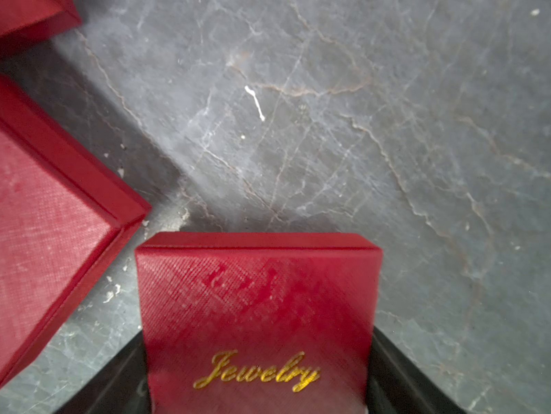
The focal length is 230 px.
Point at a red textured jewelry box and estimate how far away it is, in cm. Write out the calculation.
Position in the image: (257, 305)
Edges: (142, 323), (373, 323)
Apparent span = 373 - 142 = 231 px
Physical span ≈ 7.9 cm
Distance = focal length × physical span / apparent span = 230 × 7.9 / 231 = 7.9 cm
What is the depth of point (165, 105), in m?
0.103
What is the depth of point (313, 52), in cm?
10.0
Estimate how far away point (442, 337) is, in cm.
12.1
